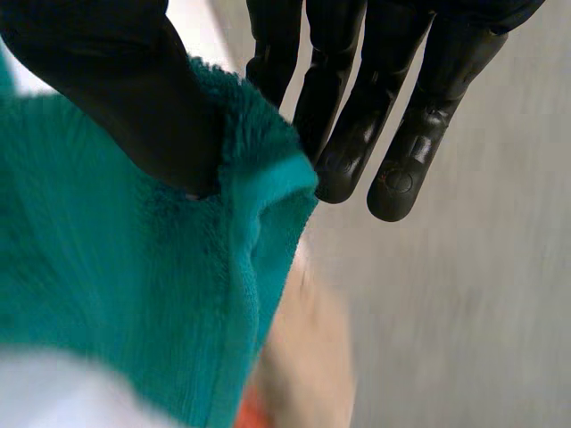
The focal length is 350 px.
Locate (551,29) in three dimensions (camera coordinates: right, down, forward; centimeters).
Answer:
(40.7, -27.4, 52.7)

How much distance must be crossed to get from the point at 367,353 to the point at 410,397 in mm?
132

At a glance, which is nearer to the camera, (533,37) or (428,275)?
(533,37)

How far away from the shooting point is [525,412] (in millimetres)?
683

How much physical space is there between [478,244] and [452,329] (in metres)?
0.182

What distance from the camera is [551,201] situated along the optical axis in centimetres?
58.2

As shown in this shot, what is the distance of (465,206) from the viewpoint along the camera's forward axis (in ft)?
2.056

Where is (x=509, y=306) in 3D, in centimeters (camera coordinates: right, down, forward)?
(42.1, 17.6, 64.4)

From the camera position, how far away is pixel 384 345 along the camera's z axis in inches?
29.33

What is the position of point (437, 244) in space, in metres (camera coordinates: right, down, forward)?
(0.292, 0.063, 0.659)

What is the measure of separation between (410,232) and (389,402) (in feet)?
1.318

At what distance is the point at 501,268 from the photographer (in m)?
0.632

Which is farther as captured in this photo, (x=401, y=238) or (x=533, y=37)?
(x=401, y=238)

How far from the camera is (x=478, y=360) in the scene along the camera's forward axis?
688 mm

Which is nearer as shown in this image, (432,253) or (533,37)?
(533,37)

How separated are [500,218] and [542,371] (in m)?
0.308

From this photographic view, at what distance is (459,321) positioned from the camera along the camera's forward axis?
0.681 metres

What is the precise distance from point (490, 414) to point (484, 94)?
628mm

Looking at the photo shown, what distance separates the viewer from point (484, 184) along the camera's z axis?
1.993 feet

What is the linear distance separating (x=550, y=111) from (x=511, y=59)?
0.342ft

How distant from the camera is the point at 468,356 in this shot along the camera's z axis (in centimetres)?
69.2
